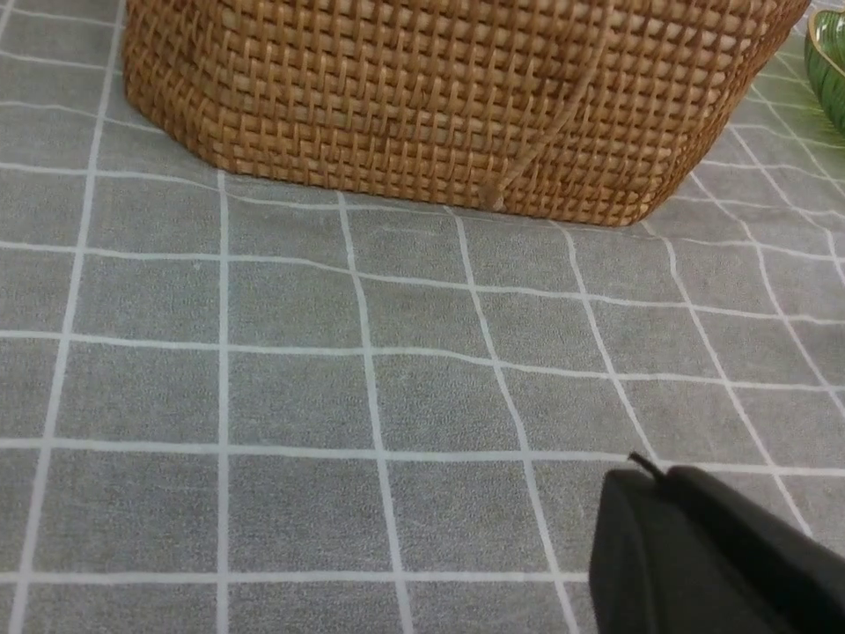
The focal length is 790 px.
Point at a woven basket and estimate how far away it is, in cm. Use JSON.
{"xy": [444, 97], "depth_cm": 30.4}
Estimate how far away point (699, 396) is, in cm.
31.0
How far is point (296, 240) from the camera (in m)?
0.31
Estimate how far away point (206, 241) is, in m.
0.30
